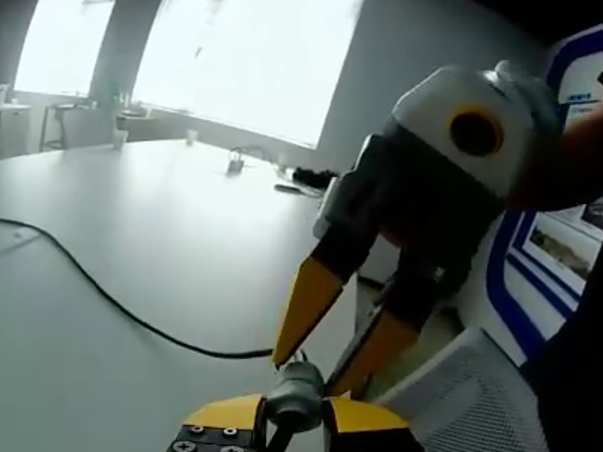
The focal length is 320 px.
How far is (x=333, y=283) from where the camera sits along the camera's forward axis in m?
0.138

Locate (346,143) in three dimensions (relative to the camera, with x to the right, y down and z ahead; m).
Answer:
(0.341, -0.630, 2.344)

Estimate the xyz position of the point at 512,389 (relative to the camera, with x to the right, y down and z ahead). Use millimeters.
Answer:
(183, 135, 202)

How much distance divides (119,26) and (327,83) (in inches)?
91.08

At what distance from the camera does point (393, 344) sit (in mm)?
131

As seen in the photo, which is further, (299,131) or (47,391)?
(299,131)

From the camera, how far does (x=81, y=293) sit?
35.3cm

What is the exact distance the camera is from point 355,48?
7.035 feet

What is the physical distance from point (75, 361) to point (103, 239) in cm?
30.2

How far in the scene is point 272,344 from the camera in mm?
399

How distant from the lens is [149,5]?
2.354 m

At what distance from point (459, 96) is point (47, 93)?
14.262 ft

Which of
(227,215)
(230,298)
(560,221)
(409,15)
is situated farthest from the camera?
(409,15)

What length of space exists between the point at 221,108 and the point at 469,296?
2.565 metres

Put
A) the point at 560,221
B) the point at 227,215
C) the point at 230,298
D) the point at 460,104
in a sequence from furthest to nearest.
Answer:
the point at 560,221 > the point at 227,215 > the point at 230,298 > the point at 460,104

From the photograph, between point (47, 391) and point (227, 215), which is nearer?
point (47, 391)

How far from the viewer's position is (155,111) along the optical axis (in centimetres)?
260.3

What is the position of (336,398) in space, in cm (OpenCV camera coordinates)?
(1.3, 6.2, 10.2)

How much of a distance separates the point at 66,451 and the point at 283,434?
227 mm

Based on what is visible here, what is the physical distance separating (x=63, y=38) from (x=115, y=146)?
314.4 cm

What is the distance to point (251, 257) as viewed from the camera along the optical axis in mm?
630

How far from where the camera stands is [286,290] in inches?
21.66
